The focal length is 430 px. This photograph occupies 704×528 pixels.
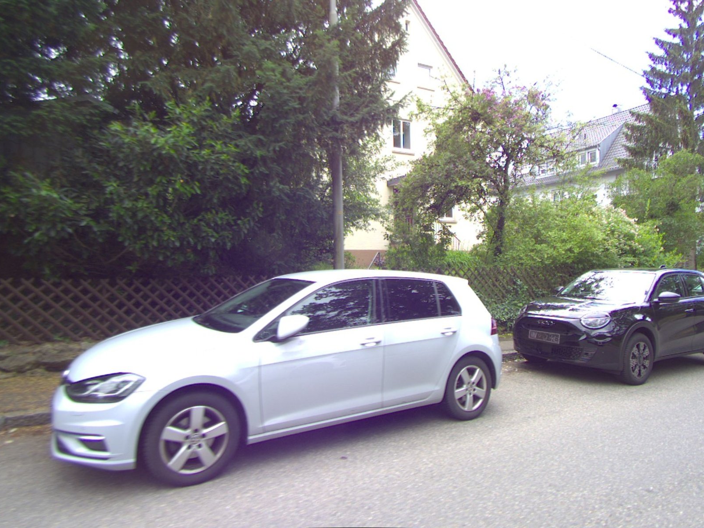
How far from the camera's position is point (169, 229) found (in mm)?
5602

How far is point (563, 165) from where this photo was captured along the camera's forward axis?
1116 cm

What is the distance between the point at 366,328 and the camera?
3689 millimetres

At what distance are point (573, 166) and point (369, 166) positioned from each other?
20.7 feet

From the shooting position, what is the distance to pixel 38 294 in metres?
6.16

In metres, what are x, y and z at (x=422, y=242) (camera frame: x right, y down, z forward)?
(2.04, -0.60, 12.45)

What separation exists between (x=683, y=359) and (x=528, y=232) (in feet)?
14.3

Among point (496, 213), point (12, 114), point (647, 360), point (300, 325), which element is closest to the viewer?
point (300, 325)

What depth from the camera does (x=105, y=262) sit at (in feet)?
20.2

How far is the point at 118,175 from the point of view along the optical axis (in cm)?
550

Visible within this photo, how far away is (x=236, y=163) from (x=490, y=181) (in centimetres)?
685

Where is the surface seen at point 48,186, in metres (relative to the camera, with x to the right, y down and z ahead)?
(-3.43, -0.85, 4.98)

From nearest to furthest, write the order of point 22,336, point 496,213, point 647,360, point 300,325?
point 300,325, point 22,336, point 647,360, point 496,213

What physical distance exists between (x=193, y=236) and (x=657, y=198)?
15.3 m

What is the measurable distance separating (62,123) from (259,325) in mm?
3690

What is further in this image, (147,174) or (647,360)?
(647,360)

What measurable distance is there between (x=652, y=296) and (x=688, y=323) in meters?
0.89

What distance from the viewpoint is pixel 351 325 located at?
3.67 m

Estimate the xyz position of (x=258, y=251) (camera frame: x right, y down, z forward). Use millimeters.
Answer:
(-2023, -255, 9425)

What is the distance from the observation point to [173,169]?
5341 millimetres

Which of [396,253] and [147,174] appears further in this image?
[396,253]

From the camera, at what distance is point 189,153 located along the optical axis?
17.7ft

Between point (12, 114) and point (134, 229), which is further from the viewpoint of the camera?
point (134, 229)
